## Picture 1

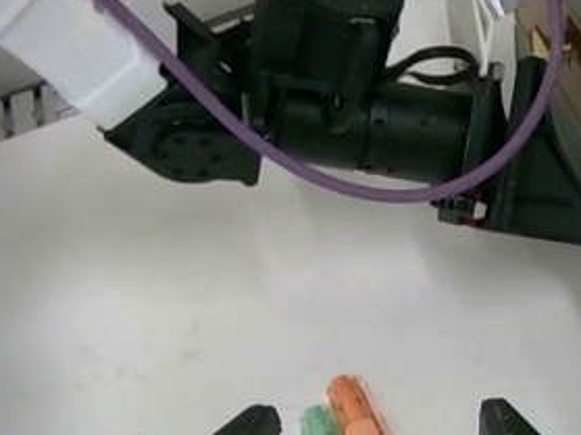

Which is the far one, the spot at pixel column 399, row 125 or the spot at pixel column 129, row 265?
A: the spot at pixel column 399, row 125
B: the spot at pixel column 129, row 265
B
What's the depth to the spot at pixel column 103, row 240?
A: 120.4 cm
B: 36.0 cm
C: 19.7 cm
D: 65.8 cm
D
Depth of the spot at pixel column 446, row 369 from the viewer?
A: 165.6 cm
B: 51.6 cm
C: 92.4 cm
B
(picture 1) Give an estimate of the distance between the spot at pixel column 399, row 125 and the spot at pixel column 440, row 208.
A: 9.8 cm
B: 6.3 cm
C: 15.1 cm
B
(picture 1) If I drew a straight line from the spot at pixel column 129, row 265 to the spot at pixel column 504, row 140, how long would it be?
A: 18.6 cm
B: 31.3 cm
B
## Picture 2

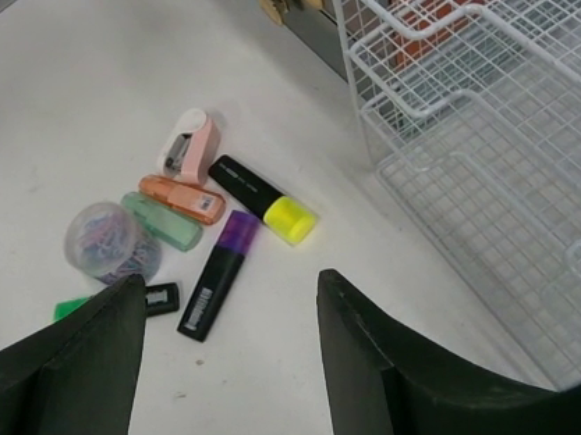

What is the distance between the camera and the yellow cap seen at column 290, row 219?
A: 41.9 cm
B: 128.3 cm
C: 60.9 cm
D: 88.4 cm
A
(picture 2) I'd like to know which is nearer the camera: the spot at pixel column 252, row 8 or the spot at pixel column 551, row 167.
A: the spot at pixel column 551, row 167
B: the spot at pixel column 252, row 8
A
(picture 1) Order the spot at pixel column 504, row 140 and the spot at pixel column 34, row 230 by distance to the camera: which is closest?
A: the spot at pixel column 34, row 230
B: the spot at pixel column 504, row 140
B
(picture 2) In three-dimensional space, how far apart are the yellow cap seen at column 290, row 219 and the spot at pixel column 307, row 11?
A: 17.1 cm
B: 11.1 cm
A
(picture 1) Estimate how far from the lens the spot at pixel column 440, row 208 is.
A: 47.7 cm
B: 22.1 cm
A
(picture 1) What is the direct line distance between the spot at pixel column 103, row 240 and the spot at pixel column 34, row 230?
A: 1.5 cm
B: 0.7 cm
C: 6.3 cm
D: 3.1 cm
C
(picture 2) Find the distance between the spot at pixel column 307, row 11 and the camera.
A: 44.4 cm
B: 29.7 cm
A
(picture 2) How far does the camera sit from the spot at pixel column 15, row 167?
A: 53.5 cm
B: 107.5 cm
A
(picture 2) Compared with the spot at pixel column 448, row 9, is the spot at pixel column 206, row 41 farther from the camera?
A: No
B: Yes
B
